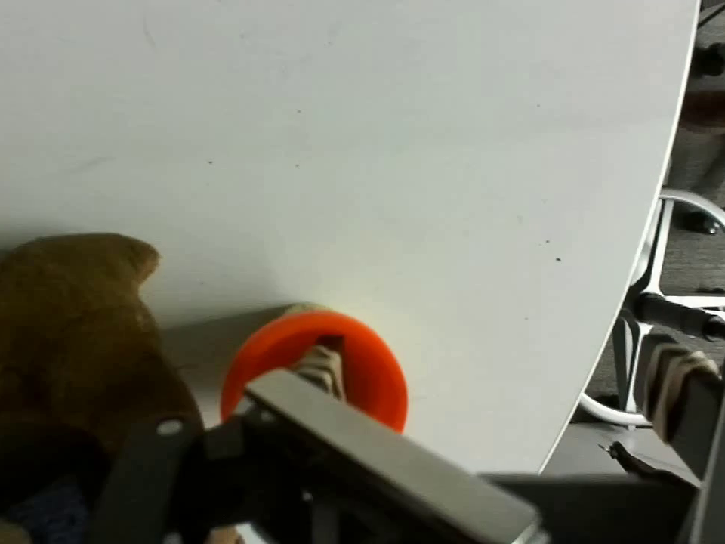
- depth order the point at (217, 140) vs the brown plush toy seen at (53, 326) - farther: The point at (217, 140).
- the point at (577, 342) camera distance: 8.6 inches.
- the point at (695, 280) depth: 55.0 inches.
